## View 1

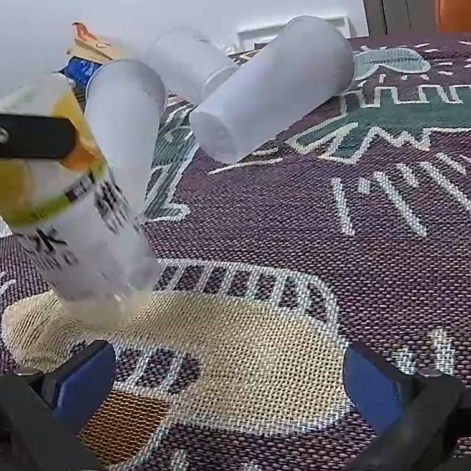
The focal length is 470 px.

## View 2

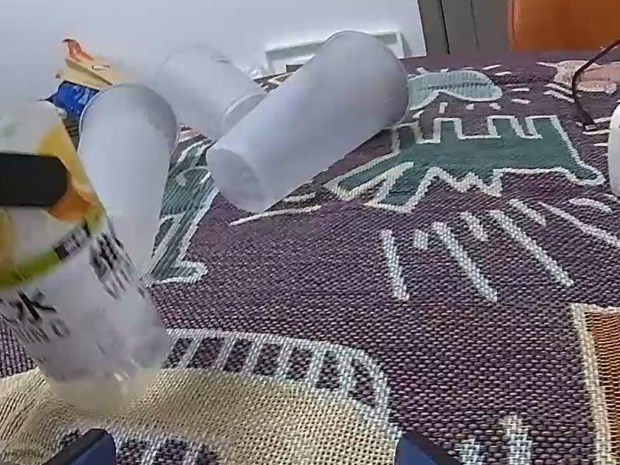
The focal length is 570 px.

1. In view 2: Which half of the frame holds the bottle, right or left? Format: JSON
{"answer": "left"}
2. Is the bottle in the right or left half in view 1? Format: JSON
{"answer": "left"}
